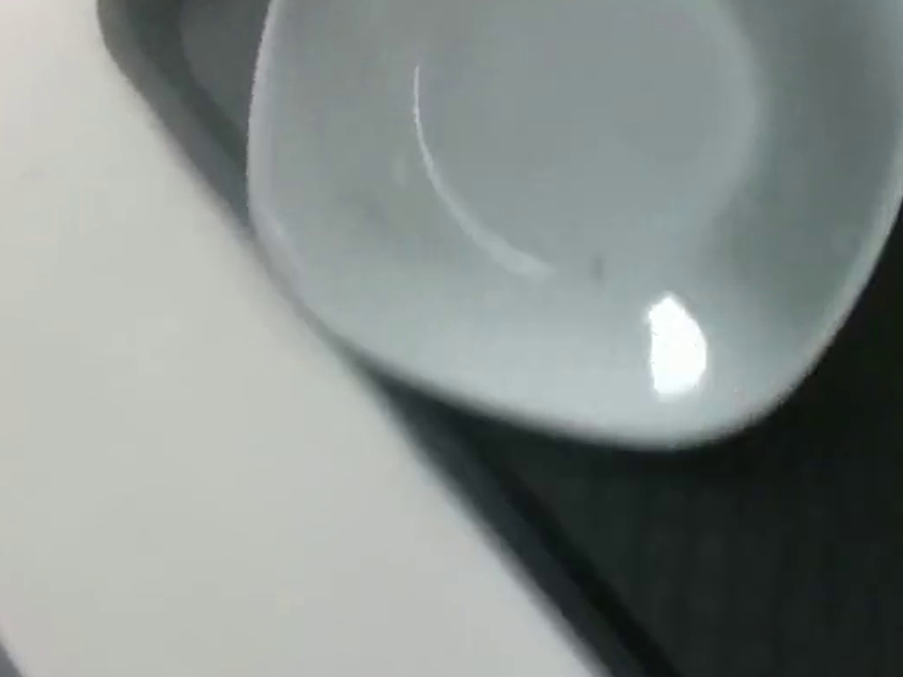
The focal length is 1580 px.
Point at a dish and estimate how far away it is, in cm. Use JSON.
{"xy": [590, 119], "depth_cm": 35.0}
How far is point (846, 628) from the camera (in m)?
0.330
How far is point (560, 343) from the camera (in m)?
0.342
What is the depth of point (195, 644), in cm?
35.0
